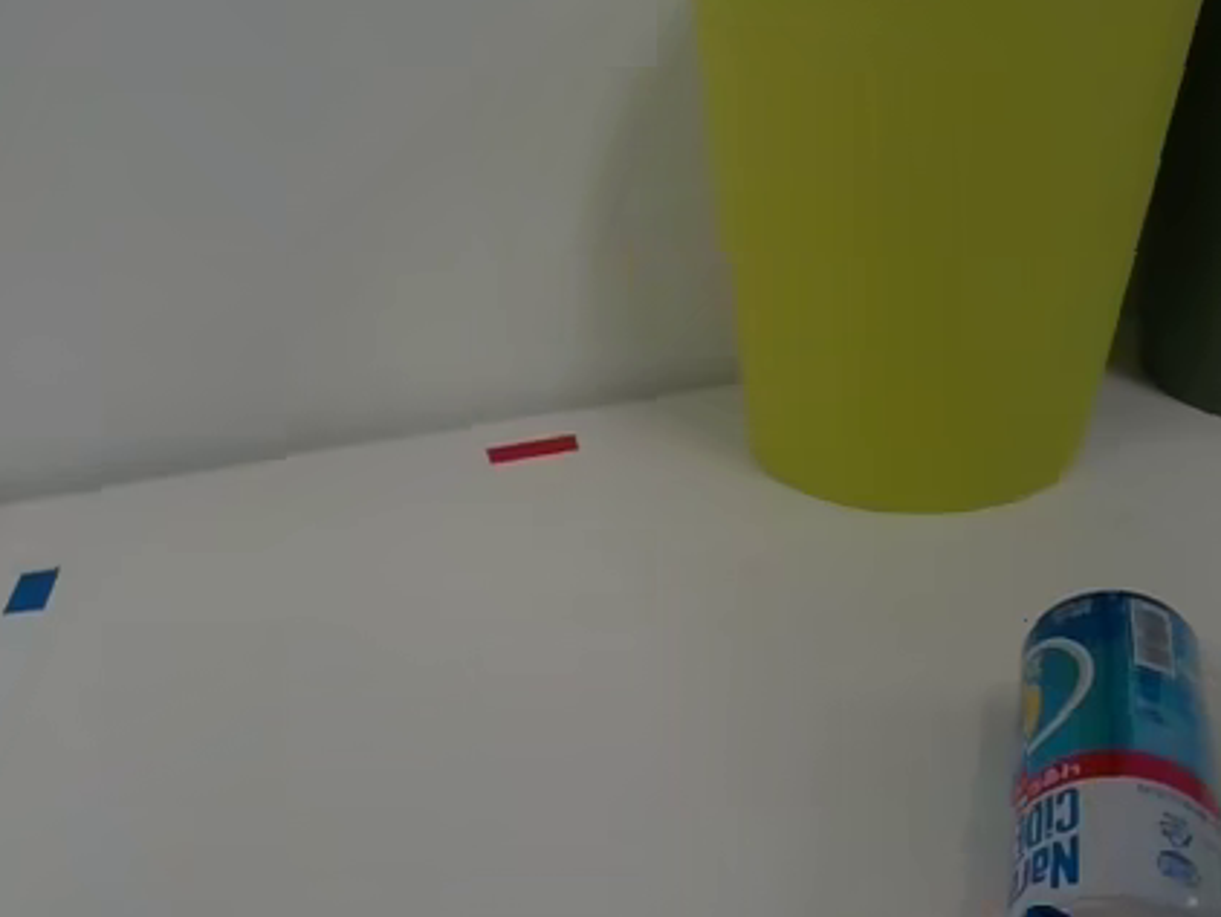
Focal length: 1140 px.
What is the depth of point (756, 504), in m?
0.518
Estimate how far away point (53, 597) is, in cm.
51.8
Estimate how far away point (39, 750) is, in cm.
42.1
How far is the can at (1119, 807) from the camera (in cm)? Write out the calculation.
Real span ≈ 5.0 cm
Endpoints: (1015, 821), (1216, 796)
Span in the image = √((1216 − 1015)² + (821 − 796)²) = 203 px
Distance = focal length × real span ÷ span in the image = 1140 × 5.0 ÷ 203 = 28.1 cm
